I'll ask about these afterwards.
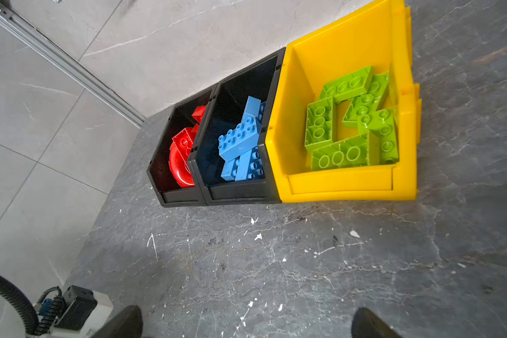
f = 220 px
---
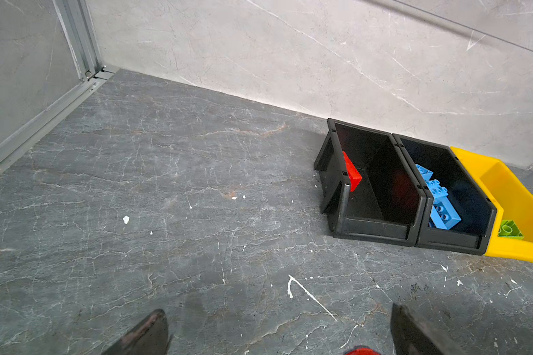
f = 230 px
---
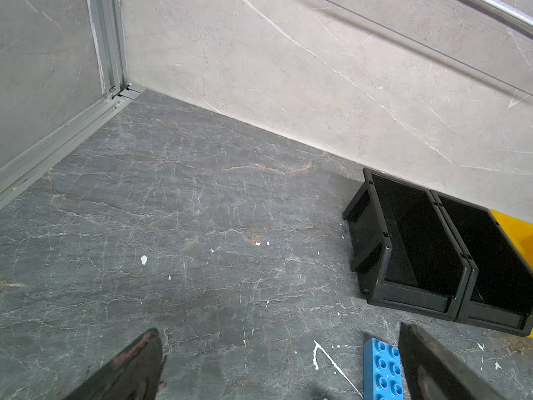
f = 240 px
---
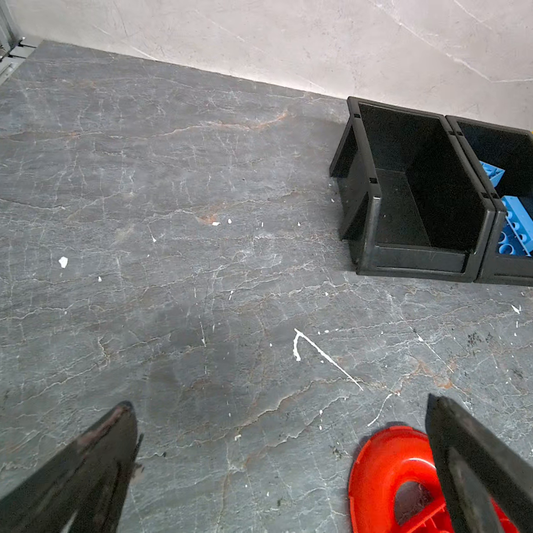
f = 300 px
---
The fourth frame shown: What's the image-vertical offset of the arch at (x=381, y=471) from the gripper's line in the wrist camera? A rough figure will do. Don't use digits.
Down one hundred twenty-six millimetres
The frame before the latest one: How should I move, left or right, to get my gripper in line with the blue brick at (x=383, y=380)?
Right
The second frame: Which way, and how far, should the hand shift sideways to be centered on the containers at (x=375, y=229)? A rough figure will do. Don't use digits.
Right one hundred twenty-five millimetres
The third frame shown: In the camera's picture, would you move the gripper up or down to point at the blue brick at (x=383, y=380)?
Down
